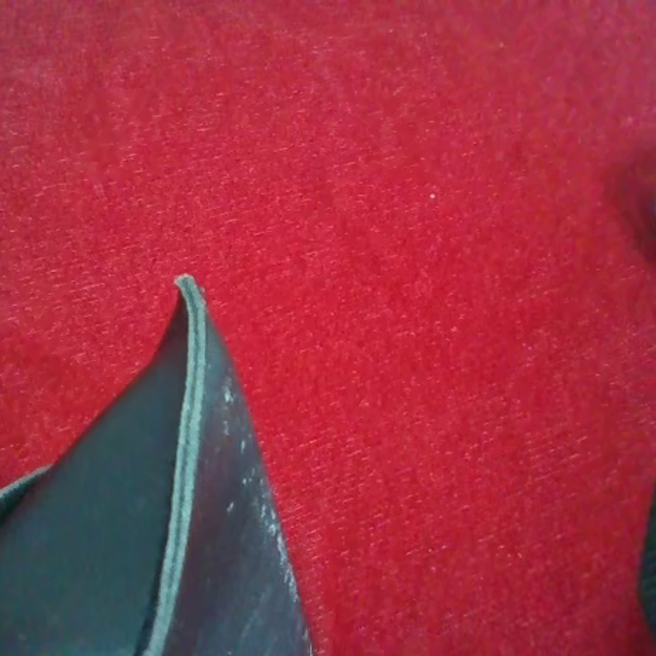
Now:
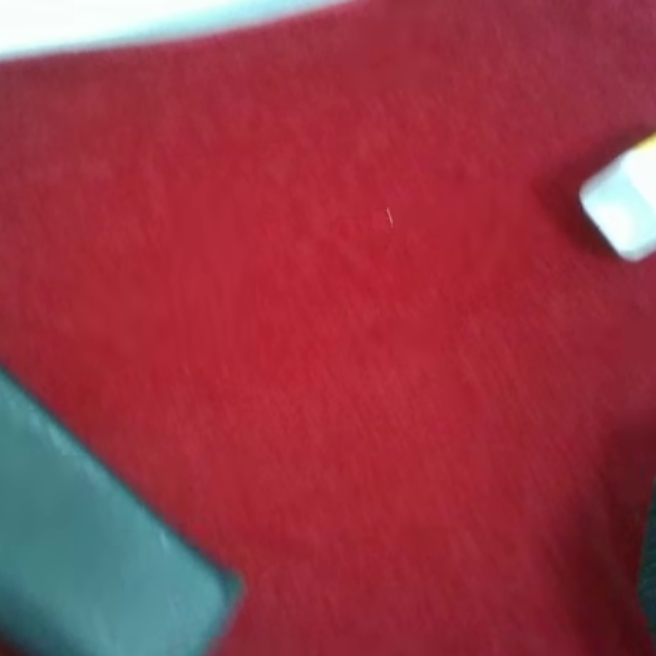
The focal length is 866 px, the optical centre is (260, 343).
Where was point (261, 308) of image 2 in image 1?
[260, 309]
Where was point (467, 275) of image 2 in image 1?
[520, 285]
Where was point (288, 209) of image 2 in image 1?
[304, 173]
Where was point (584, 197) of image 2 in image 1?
out of view
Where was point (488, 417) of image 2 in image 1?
[536, 477]
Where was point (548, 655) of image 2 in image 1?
out of view
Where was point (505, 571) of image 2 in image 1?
out of view
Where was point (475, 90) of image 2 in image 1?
[543, 41]
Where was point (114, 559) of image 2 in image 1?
out of view
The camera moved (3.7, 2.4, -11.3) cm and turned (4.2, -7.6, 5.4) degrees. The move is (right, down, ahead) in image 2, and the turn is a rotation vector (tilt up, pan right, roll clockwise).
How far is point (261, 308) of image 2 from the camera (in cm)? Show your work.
Match in image 1: (260, 309)
Lens distortion: small
Corrected for the turn = (260, 309) rotated by (-4.2, 7.6, -5.4) degrees = (375, 367)
Disparity in x = 375 - 261 = 114 px
Pixels from centre = 375 - 260 = 115 px
Depth = (focal length × move right - pixels from centre × move ahead) / disparity = (866 × 3.7 - 115 × (-11.3)) / 114 = (3204.2 - (-1299.5)) / 114 = 4503.7 / 114 = 39.5 cm
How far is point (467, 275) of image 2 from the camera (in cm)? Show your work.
Match in image 1: (520, 285)
Lens distortion: small
Corrected for the turn = (520, 285) rotated by (-4.2, 7.6, -5.4) degrees = (646, 316)
Disparity in x = 646 - 467 = 179 px
Pixels from centre = 646 - 260 = 386 px
Depth = (focal length × move right - pixels from centre × move ahead) / disparity = (866 × 3.7 - 386 × (-11.3)) / 179 = (3204.2 - (-4361.8)) / 179 = 7566 / 179 = 42.3 cm
